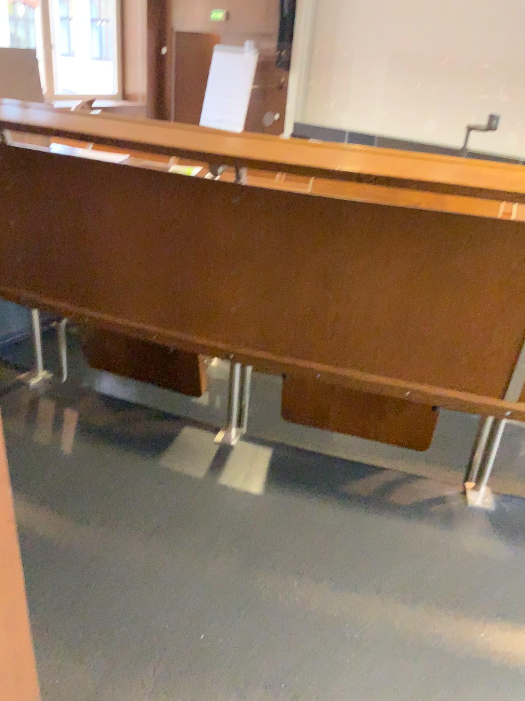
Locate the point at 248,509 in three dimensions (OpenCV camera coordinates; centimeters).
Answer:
(-3, 39, 137)

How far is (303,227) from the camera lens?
1.23 metres

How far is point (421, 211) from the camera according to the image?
115 cm

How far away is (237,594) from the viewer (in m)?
1.12

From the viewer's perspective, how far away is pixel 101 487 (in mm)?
1396

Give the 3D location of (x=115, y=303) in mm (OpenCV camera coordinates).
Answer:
(-378, -100, 1504)

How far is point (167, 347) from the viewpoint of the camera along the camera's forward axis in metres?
1.55

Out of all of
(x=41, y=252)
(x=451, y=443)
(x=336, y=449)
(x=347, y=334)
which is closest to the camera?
(x=347, y=334)

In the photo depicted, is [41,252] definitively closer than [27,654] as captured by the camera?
No

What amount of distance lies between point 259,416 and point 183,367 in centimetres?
67

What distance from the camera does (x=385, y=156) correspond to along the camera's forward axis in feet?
3.44

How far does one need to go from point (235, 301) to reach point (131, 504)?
1.73 ft

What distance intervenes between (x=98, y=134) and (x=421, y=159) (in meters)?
0.69

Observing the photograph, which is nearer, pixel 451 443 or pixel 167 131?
pixel 167 131

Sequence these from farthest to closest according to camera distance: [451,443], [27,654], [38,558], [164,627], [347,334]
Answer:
[451,443], [347,334], [38,558], [164,627], [27,654]

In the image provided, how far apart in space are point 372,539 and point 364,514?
0.26 ft

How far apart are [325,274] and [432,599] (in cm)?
70

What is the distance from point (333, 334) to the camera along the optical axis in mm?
1337

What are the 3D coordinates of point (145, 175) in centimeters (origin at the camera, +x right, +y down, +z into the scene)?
(-26, -37, 128)

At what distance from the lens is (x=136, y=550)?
1216mm

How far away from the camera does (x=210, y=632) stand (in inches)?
40.8

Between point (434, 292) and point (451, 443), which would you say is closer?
point (434, 292)

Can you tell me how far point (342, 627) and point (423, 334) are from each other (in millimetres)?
615
